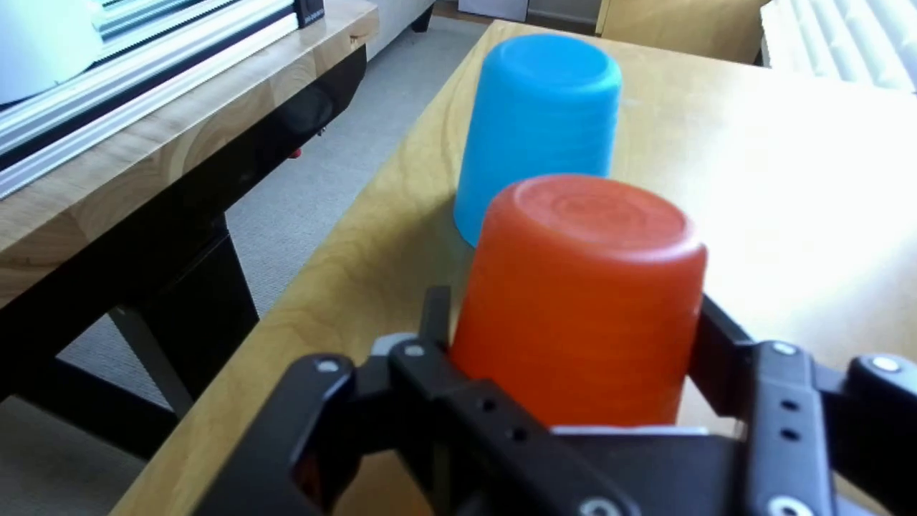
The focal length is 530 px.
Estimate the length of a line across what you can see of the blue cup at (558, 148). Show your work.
Physical span ≈ 6.1 cm
Endpoints: (469, 131), (610, 158)
Span in pixels = sqrt((610 - 469)^2 + (158 - 131)^2) = 144 px
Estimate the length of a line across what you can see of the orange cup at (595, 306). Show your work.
Physical span ≈ 5.8 cm
Endpoints: (470, 276), (694, 331)
Span in pixels = sqrt((694 - 470)^2 + (331 - 276)^2) = 231 px
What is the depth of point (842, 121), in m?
0.36
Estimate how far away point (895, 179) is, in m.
0.31
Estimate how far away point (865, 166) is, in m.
0.32
